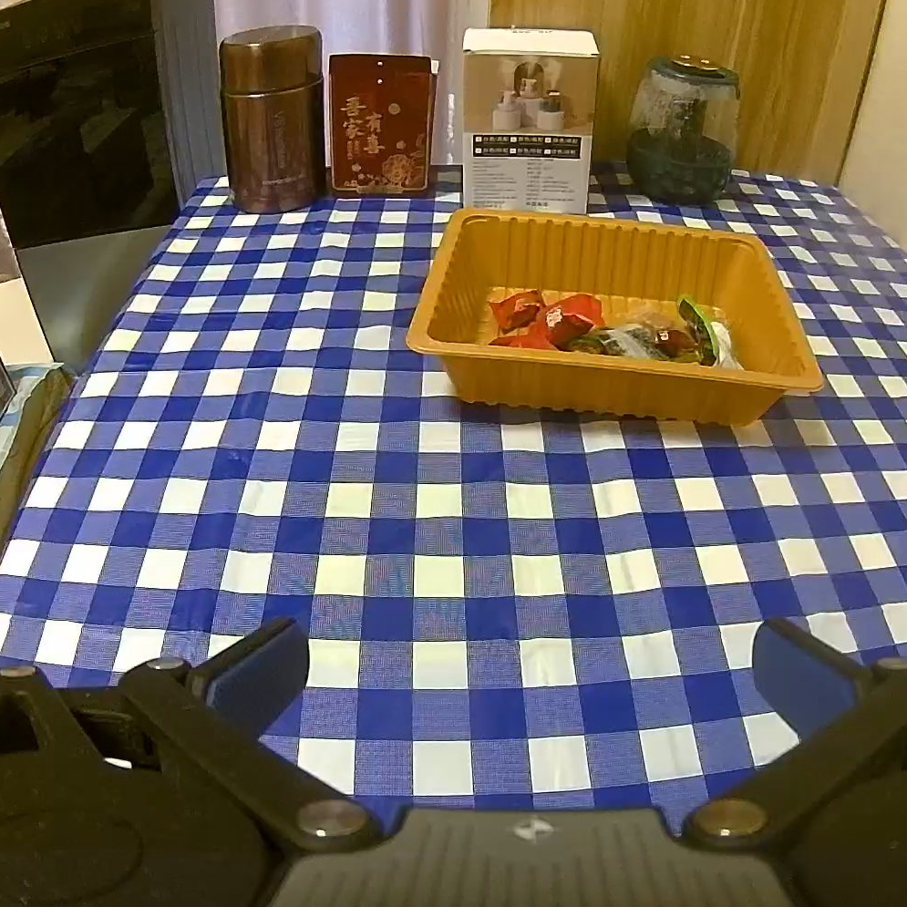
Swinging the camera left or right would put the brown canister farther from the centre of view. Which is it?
Right

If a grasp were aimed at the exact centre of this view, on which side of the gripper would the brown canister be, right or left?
Left

